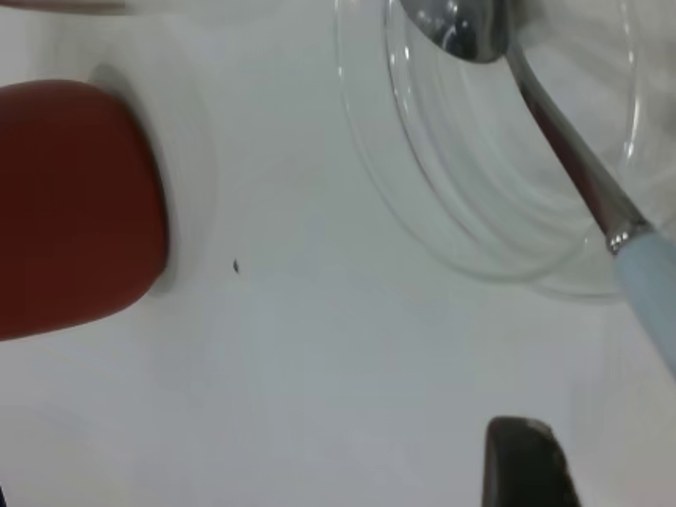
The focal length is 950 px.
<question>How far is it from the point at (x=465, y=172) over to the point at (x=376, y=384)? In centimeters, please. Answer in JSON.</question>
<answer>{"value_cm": 7.8}</answer>
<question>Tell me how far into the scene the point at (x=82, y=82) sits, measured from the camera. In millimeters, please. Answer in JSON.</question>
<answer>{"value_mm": 395}</answer>
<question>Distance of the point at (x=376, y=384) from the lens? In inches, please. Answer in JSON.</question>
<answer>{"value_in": 10.1}</answer>
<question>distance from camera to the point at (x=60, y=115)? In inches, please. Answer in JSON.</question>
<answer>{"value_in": 13.2}</answer>
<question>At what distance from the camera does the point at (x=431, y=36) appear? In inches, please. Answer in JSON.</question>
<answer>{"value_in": 7.2}</answer>
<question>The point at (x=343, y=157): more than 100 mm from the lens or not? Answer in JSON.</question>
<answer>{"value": true}</answer>
